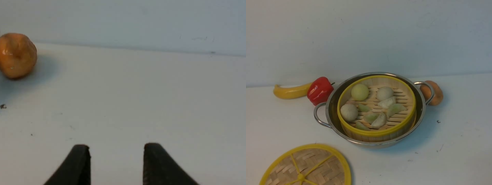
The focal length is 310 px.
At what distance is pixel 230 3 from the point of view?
0.531 meters

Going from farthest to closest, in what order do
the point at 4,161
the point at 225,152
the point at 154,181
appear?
the point at 225,152
the point at 4,161
the point at 154,181

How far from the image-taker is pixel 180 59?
559mm

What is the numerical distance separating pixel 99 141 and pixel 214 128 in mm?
147

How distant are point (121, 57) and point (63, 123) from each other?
20.6 centimetres

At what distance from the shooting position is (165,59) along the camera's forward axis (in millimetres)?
556

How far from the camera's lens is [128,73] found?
508 mm

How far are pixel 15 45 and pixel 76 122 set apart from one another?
0.154m

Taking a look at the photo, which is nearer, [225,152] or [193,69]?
[225,152]

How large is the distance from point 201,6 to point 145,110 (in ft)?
0.746

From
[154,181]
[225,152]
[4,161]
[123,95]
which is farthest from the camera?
[123,95]

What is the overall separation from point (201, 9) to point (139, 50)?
128mm

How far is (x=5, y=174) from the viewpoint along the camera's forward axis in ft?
1.056

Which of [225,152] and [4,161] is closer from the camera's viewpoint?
[4,161]

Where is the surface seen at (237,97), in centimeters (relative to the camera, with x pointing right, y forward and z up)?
(16.7, 46.5, -0.7)

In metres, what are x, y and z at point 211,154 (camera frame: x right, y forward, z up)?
(0.101, 0.362, -0.070)

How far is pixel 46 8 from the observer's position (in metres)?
0.554

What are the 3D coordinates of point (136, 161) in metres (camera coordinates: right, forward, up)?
(0.015, 0.347, -0.076)

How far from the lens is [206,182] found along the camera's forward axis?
0.327 m

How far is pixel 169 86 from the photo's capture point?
48.0cm

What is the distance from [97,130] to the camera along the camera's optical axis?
386 millimetres

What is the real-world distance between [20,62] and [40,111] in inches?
3.41

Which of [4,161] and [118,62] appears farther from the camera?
[118,62]
